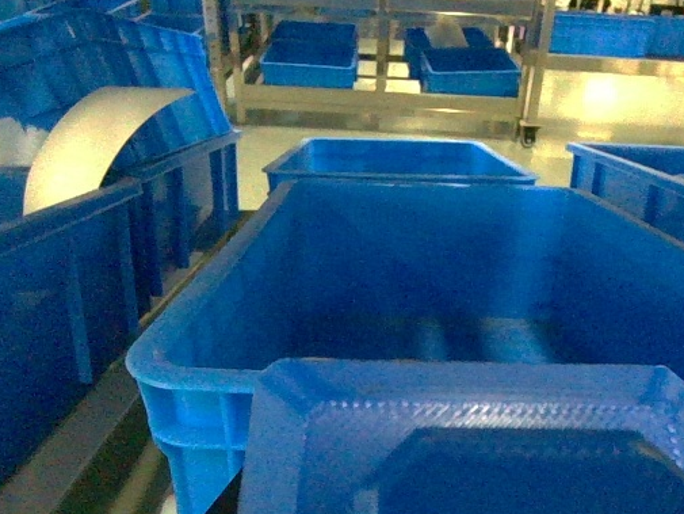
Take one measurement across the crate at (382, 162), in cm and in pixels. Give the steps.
True span ≈ 33.8 cm
Endpoints: (268, 165), (507, 159)
Span in pixels = √((507 − 268)² + (165 − 159)²) = 239 px
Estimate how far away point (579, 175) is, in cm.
97.7
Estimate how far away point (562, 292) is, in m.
0.598
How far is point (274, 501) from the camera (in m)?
0.073
